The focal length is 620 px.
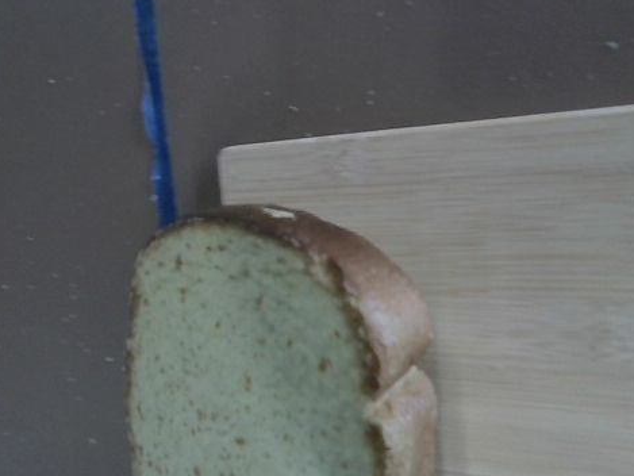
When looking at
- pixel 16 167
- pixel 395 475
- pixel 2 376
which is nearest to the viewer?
pixel 395 475

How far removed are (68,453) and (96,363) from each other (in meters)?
0.055

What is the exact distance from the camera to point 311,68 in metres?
0.229

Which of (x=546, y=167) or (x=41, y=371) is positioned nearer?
(x=546, y=167)

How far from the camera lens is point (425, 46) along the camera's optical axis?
21.0 cm

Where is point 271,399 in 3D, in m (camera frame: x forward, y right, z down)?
(0.161, -0.012, 0.041)

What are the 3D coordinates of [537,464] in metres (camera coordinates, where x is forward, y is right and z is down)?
(0.201, 0.070, 0.072)

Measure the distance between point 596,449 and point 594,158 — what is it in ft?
0.291

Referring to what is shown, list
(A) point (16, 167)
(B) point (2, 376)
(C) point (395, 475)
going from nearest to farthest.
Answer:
(C) point (395, 475)
(A) point (16, 167)
(B) point (2, 376)

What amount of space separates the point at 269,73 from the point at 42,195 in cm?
13.4

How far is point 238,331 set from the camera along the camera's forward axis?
0.163 meters

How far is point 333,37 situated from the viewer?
0.734ft

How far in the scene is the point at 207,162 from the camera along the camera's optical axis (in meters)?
0.255

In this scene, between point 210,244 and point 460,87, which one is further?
point 460,87

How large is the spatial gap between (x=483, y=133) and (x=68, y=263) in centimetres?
20.4

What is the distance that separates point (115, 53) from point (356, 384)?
18.9cm

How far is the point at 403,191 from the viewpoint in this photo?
0.205 metres

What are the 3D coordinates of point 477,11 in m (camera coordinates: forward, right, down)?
(0.202, 0.053, -0.074)

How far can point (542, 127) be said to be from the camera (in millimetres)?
184

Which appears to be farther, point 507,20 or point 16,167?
point 16,167

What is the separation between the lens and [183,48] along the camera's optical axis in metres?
0.251

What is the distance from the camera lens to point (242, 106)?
24.4 centimetres

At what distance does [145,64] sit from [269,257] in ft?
0.471
